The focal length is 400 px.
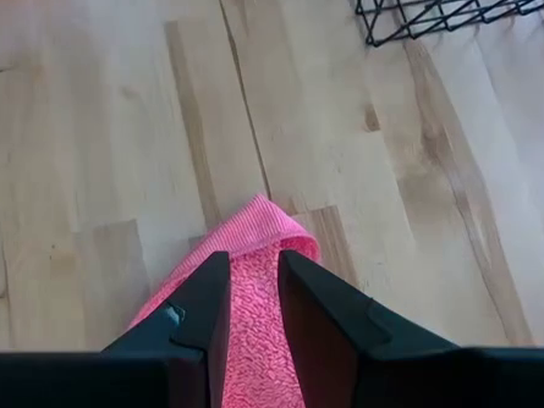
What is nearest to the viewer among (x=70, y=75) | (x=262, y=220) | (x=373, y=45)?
(x=262, y=220)

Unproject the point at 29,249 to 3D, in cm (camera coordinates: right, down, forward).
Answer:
(-16.0, 3.0, 24.4)

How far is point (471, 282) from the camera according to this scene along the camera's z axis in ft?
0.91

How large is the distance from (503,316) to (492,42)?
0.645ft

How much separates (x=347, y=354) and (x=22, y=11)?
327 mm

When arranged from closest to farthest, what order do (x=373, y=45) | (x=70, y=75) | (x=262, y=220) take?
(x=262, y=220) → (x=70, y=75) → (x=373, y=45)

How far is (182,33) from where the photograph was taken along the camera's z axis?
282mm

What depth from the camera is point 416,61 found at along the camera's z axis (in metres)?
0.30

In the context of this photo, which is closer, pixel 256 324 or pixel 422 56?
pixel 256 324

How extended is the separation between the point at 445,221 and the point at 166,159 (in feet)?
0.64

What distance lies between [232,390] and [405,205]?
164 millimetres

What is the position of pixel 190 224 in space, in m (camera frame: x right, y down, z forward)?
(-0.055, 0.013, 0.260)

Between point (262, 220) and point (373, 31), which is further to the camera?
point (373, 31)

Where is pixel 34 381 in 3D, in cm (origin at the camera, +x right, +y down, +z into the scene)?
(-2.0, 1.5, 3.1)

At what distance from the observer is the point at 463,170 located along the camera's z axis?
291 mm

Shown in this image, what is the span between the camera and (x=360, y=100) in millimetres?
290

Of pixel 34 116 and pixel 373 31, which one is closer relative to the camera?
pixel 34 116

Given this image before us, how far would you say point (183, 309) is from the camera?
7.0 centimetres

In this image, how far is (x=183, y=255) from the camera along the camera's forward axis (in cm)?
25.6

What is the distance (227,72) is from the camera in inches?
11.07

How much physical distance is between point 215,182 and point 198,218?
0.088 feet

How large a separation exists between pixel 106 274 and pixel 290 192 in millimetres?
133

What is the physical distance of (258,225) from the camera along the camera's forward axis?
0.24 meters
